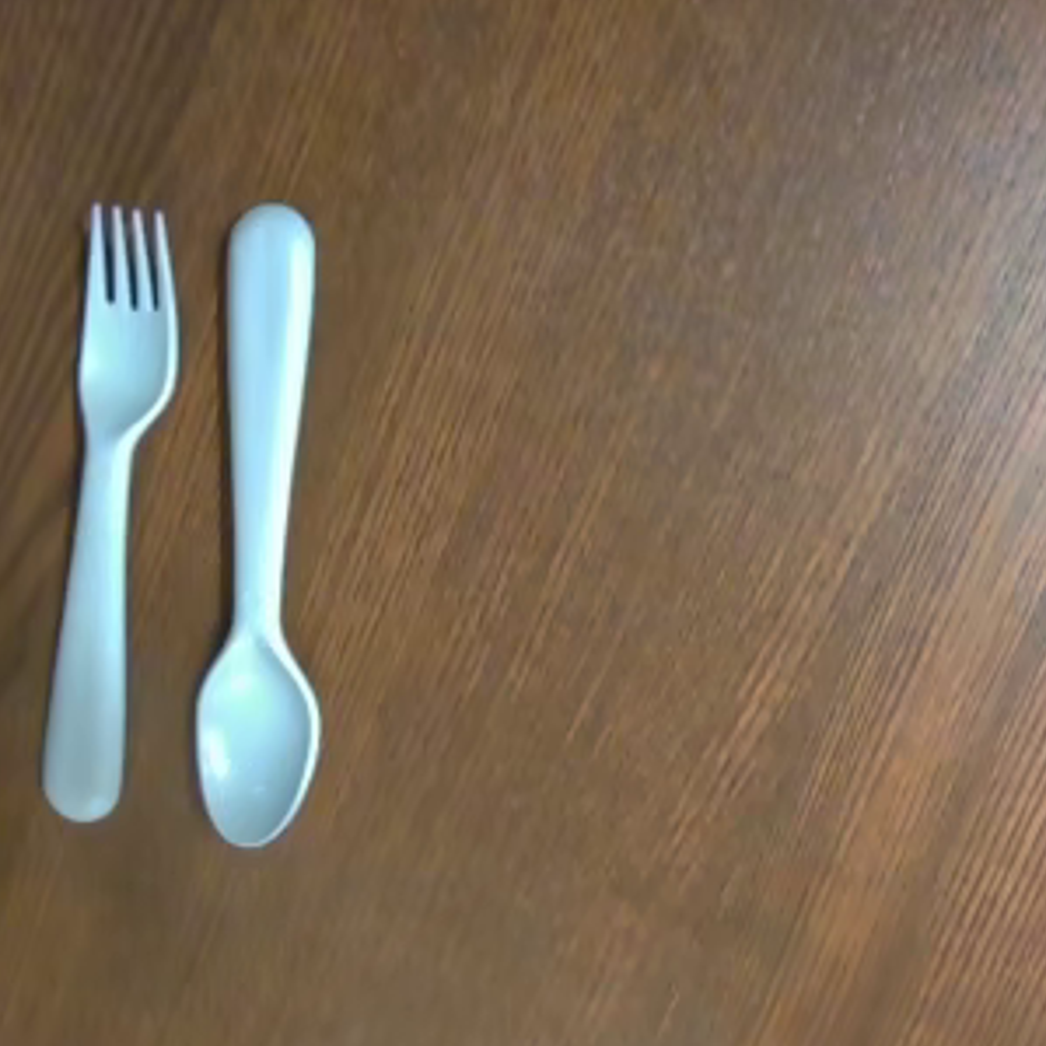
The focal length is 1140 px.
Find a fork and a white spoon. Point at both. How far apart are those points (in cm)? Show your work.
Fork: pixel (127, 372), depth ≈ 28.8 cm
White spoon: pixel (257, 732), depth ≈ 29.7 cm
Difference across the image ≈ 9.7 cm
Depth difference = 29.7 - 28.8 = 0.9 cm
Total distance = sqrt(difference across the image^2 + depth difference^2) = sqrt(9.7^2 + 0.9^2) = 9.7 cm
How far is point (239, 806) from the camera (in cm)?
30.0
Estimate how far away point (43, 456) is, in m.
0.300
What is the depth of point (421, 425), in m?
0.286
